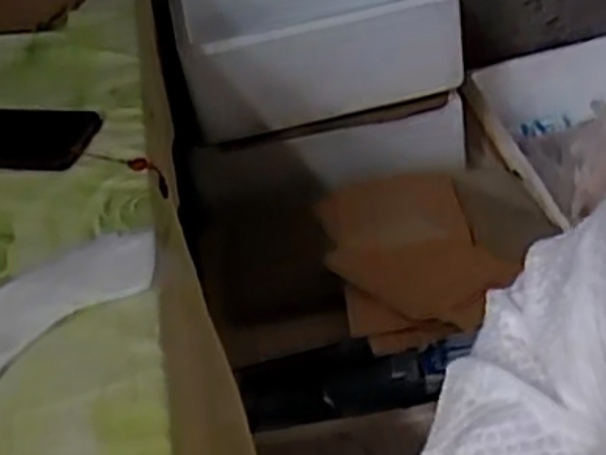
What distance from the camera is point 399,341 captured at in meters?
1.007

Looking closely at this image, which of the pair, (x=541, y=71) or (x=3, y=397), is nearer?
(x=3, y=397)

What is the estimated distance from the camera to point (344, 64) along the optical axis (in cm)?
125.4

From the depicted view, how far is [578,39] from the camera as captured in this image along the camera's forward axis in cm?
177.6

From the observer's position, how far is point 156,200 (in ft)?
2.498

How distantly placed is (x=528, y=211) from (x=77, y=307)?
69.1 centimetres

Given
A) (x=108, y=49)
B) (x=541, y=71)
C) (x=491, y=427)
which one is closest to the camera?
(x=491, y=427)

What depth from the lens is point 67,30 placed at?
981 mm

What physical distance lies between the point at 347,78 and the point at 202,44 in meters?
0.211

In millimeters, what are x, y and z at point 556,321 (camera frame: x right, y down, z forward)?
(102, 37, 371)

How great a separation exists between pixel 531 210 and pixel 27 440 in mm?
784

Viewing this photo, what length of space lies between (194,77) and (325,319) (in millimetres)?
364

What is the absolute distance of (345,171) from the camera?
1380mm

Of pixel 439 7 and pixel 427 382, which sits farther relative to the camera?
pixel 439 7

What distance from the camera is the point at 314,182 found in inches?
54.08

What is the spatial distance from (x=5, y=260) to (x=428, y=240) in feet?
1.917

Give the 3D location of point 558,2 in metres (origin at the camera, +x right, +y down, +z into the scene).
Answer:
(0.484, -0.426, 1.699)

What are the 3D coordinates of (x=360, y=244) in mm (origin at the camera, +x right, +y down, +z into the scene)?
(70, 20, 1123)

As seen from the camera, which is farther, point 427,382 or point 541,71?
point 541,71

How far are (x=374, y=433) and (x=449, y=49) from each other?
0.567m

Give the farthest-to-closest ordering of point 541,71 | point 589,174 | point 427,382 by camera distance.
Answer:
1. point 541,71
2. point 589,174
3. point 427,382

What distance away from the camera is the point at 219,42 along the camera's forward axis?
1.217 metres

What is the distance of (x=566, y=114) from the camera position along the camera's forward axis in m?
1.701
